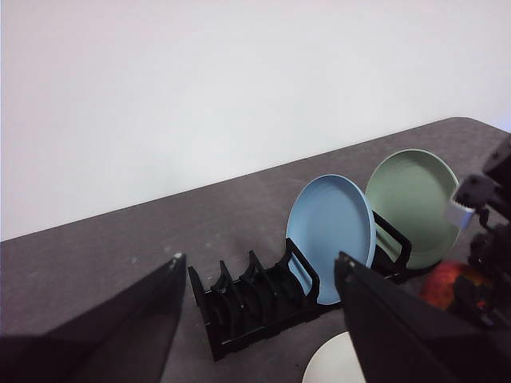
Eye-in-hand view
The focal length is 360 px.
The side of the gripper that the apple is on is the right.
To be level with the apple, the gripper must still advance 9 inches.
